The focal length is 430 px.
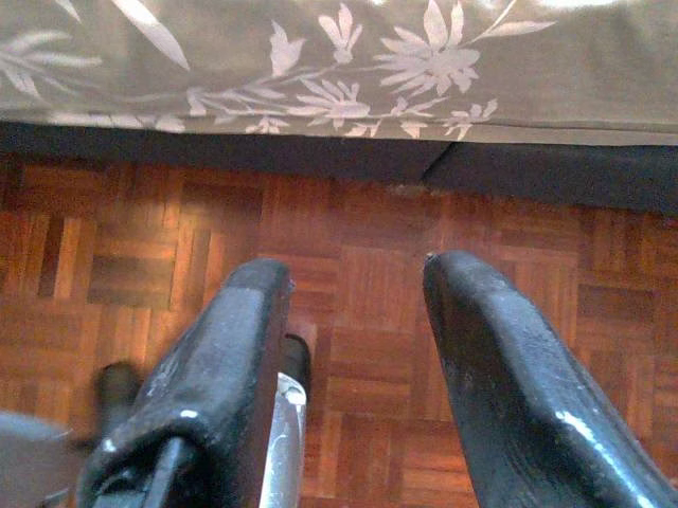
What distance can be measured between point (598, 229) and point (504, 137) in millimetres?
382

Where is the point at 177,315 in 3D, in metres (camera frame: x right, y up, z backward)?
(-0.254, -0.108, -0.687)

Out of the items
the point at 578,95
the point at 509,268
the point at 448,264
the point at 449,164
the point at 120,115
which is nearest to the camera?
the point at 448,264

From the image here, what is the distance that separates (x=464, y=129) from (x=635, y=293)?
517 mm

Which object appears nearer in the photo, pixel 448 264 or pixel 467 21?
pixel 448 264

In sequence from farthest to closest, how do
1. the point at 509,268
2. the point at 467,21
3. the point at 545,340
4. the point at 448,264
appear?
1. the point at 509,268
2. the point at 467,21
3. the point at 448,264
4. the point at 545,340

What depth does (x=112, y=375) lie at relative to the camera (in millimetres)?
648

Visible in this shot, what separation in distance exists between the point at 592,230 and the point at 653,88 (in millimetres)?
386

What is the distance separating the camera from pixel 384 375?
2.276ft

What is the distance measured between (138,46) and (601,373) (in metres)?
0.828

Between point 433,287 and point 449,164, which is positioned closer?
point 433,287

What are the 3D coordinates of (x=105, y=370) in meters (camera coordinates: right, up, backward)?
(-0.354, -0.188, -0.656)

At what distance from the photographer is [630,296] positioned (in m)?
0.743

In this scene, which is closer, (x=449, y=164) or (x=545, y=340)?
(x=545, y=340)

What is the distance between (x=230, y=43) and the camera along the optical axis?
359 millimetres

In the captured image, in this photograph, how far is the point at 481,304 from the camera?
71 mm

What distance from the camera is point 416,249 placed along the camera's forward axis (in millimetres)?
718

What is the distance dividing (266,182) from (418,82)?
0.362 m

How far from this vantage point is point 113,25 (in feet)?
1.142

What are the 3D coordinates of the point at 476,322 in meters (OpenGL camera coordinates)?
(0.024, -0.012, -0.071)

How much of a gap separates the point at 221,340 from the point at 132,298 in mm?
698

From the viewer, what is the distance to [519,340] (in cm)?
6.2

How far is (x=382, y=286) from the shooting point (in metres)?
0.704
